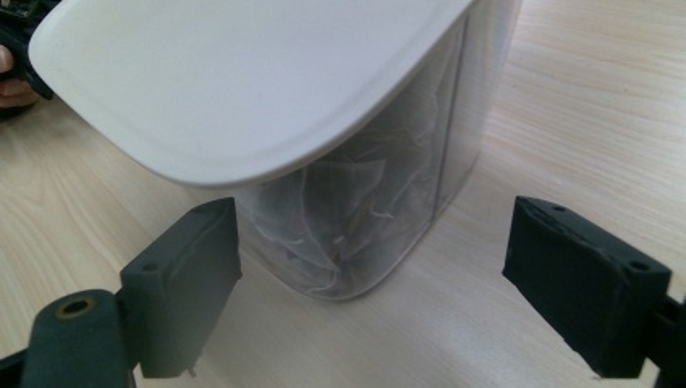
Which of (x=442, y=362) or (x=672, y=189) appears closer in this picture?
(x=442, y=362)

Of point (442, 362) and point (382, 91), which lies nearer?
point (382, 91)

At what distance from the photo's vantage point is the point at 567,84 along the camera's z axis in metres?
0.24

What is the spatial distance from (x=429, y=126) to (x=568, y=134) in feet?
0.48

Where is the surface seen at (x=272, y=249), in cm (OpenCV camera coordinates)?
(-2.8, 2.2, 14.0)

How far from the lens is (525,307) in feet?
0.52

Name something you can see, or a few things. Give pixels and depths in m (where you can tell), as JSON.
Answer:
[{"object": "lid", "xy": [235, 80]}, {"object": "container wall", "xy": [364, 219], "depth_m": 0.123}]

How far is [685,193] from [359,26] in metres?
0.20

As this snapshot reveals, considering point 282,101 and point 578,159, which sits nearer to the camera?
point 282,101

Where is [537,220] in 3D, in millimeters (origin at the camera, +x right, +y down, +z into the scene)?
(48, 7, 85)

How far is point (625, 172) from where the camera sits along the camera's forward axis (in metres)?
0.19

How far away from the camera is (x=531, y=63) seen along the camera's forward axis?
26.2 centimetres

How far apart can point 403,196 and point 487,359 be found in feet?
0.27

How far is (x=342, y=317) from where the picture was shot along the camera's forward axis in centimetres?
16.7

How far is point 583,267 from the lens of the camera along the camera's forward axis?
7.3 cm

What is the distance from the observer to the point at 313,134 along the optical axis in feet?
0.27

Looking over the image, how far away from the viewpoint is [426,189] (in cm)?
15.0

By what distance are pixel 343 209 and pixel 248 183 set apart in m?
0.04
